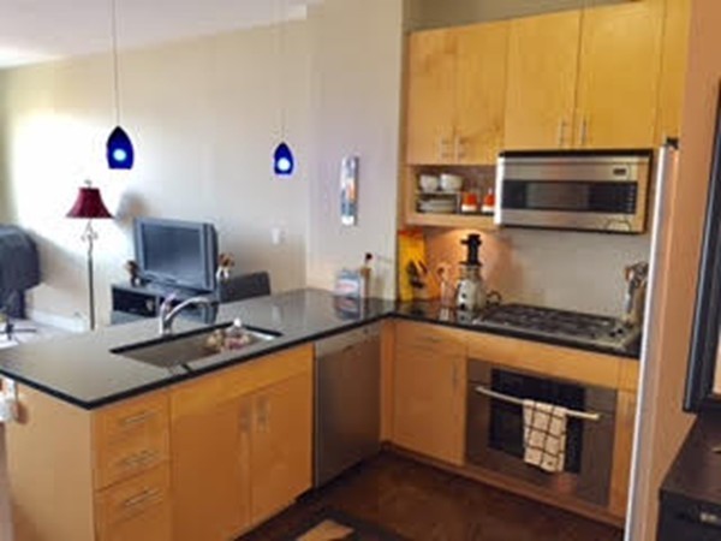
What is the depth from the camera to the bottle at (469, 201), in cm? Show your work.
Opposite edges: (469, 191), (469, 213)
Real size parallel to the image plane ~ 12.5 cm
Apparent size = 213 - 191 = 22 px
Focal length ~ 610 px
Depth = focal length * real size / apparent size = 610 * 12.5 / 22 = 346.6 cm
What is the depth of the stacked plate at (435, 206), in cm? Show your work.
Opposite edges: (418, 205), (456, 205)
Real size parallel to the image plane ~ 22.4 cm
Apparent size = 456 - 418 = 38 px
Depth = focal length * real size / apparent size = 610 * 22.4 / 38 = 359.6 cm
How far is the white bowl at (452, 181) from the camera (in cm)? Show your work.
Opposite edges: (439, 182), (462, 182)
Real size parallel to the image plane ~ 13.5 cm
Apparent size = 462 - 439 = 23 px
Depth = focal length * real size / apparent size = 610 * 13.5 / 23 = 358.0 cm
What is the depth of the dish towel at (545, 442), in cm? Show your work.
Opposite edges: (544, 403), (544, 471)
Real size parallel to the image plane ~ 32.3 cm
Apparent size = 471 - 403 = 68 px
Depth = focal length * real size / apparent size = 610 * 32.3 / 68 = 289.8 cm
